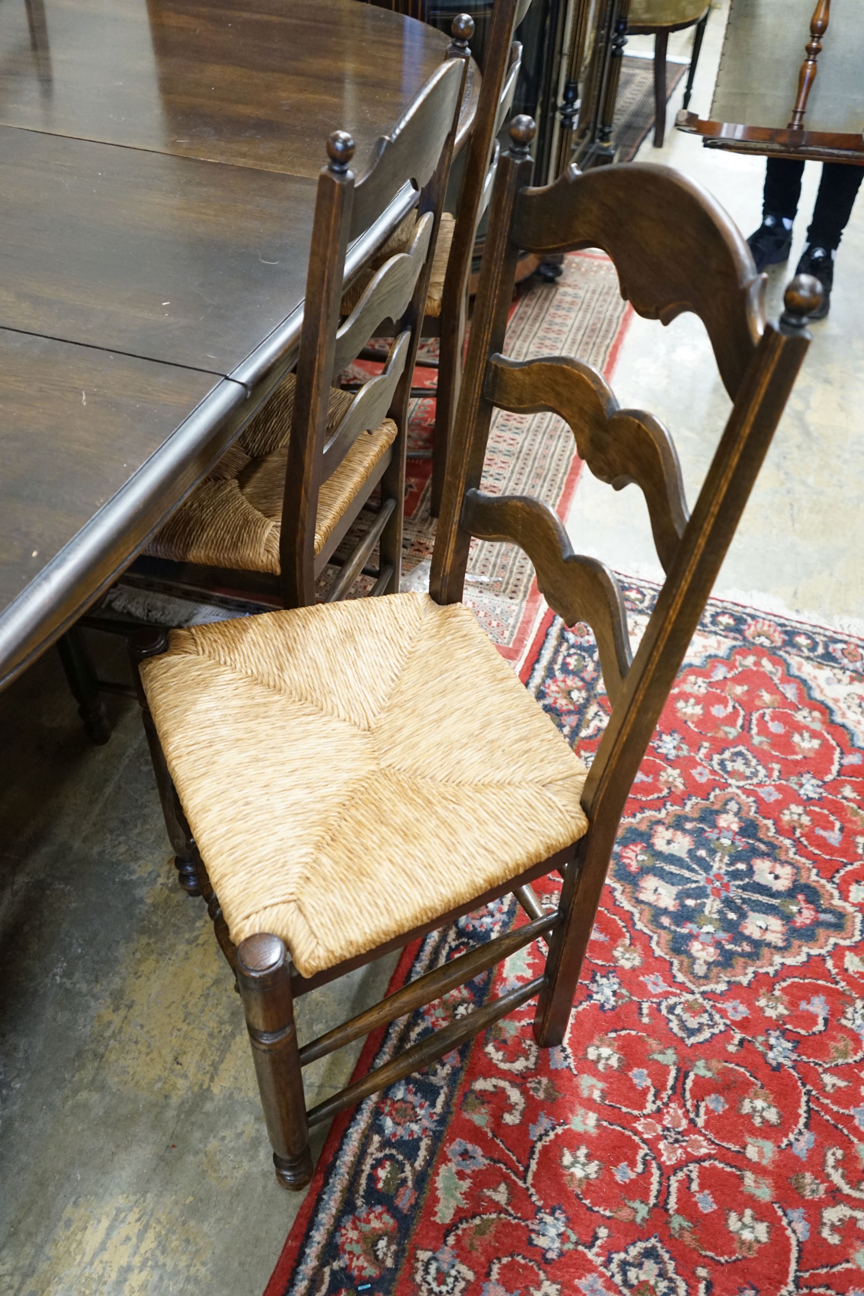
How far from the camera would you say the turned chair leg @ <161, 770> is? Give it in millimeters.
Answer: 1865 millimeters.
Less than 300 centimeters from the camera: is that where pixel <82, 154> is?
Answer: Yes.
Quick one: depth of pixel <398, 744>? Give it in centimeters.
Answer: 167.0 centimeters.
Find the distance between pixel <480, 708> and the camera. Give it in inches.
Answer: 67.4 inches.
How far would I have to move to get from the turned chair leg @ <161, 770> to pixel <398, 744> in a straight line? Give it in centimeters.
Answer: 37.6 centimeters.
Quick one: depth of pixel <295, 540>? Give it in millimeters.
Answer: 1835 millimeters.
